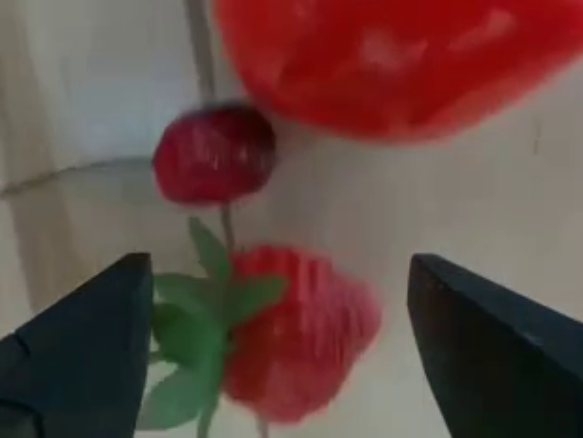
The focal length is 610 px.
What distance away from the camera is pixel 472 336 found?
0.292 feet

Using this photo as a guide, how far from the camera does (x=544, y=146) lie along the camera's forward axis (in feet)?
0.424

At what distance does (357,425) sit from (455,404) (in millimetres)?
46

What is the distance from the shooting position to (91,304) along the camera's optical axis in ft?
0.268

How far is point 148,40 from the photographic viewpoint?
0.397ft

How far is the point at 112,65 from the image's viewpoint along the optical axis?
122mm

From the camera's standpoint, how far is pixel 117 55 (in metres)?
0.121

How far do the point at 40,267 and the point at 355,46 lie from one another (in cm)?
8.5

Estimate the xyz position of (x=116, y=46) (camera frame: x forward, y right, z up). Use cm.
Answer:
(12.1, -3.6, 3.5)

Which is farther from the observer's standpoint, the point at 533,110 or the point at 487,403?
the point at 533,110

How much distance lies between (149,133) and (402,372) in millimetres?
74

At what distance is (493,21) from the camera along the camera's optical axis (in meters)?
0.074

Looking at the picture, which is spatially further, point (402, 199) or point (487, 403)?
point (402, 199)

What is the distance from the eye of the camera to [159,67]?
12.2cm

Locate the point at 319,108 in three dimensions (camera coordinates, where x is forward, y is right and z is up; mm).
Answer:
(94, 4, 17)

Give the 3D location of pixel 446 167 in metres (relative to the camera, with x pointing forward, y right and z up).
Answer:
(0.129, 0.031, 0.011)

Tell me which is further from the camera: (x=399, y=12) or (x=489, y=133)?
(x=489, y=133)

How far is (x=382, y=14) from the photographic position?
3.02 inches

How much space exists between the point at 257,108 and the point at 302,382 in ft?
0.165

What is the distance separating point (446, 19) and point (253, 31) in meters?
0.028
